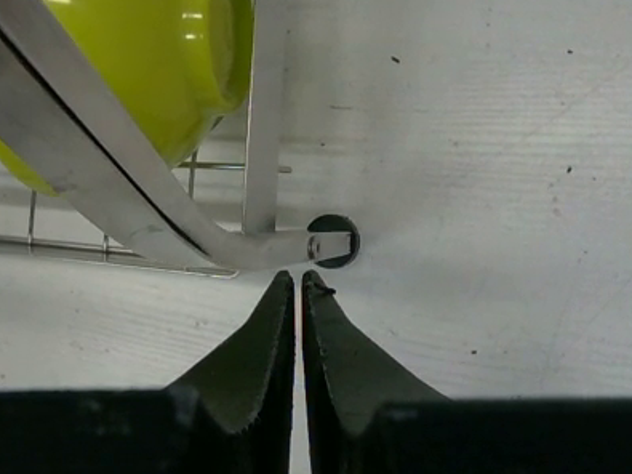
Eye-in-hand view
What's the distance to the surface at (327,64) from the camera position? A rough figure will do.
27cm

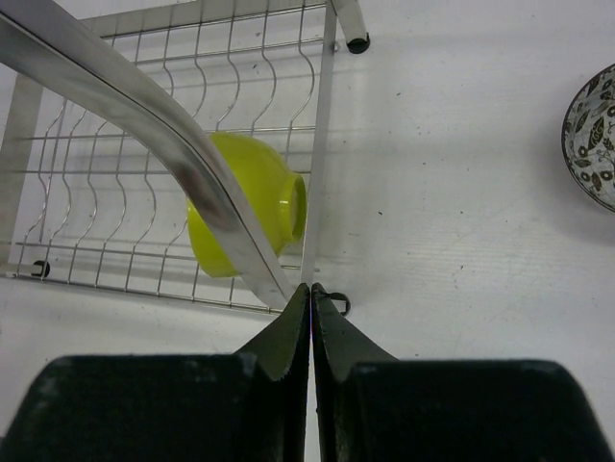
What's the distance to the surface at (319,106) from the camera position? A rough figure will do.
34cm

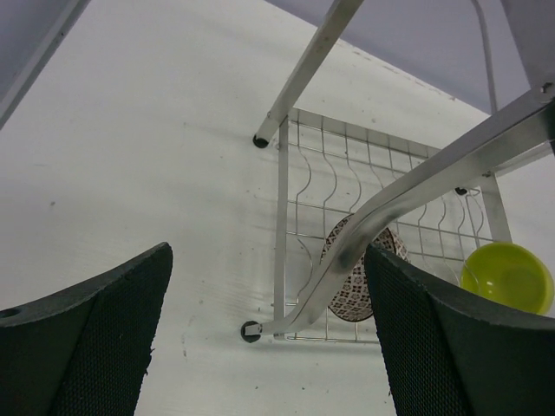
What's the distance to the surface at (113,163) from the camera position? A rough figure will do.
40cm

